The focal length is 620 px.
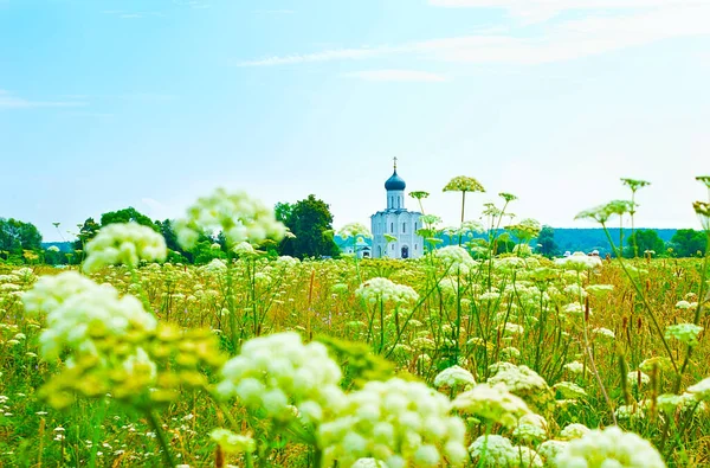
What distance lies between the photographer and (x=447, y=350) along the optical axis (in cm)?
582

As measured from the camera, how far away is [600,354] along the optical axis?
25.8 feet

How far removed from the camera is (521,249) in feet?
25.3

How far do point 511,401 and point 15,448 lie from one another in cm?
487

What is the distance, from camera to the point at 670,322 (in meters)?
7.93

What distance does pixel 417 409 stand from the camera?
197 cm

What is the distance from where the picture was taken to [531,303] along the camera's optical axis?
7008 millimetres

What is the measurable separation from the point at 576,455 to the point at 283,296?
987 cm

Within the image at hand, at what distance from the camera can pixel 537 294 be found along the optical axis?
6.77 meters

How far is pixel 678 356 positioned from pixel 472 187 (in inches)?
104

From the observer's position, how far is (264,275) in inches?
299

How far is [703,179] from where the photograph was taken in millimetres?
4508

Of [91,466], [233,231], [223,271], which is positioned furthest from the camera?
[223,271]

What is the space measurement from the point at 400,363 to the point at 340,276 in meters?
7.14

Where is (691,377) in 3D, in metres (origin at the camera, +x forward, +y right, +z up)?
(6.70, 3.65, -1.55)

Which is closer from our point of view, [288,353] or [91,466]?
[288,353]

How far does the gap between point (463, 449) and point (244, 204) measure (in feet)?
6.91

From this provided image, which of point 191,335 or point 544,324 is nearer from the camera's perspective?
point 191,335

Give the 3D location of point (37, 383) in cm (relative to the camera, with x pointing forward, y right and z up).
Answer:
(745, -383, -180)

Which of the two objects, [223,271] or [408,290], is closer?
[408,290]

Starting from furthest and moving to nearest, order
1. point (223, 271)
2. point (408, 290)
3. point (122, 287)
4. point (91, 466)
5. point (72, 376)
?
point (122, 287) → point (223, 271) → point (408, 290) → point (91, 466) → point (72, 376)

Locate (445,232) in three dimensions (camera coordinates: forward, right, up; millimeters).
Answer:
(7934, 1161, 15)

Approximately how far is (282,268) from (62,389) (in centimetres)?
666
